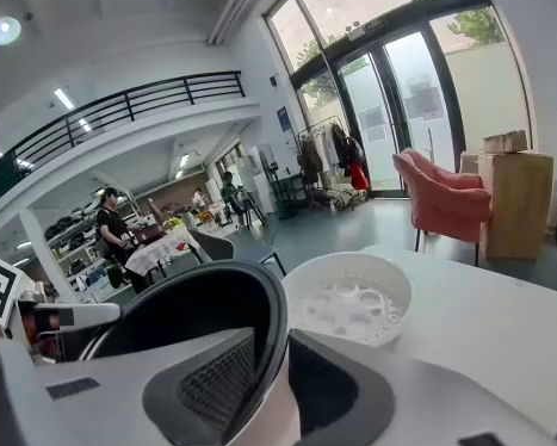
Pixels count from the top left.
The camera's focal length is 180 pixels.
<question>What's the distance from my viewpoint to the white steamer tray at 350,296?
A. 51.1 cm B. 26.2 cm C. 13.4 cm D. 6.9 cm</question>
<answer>B</answer>
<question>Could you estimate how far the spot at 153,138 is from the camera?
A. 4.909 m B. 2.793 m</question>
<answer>B</answer>
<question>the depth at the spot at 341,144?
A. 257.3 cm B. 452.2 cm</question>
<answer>A</answer>
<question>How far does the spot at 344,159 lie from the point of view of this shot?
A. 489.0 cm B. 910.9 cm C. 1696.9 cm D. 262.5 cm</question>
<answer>D</answer>
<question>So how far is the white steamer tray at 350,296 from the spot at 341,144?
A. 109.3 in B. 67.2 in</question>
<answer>A</answer>
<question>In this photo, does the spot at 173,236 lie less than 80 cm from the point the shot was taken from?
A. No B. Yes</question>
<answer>A</answer>
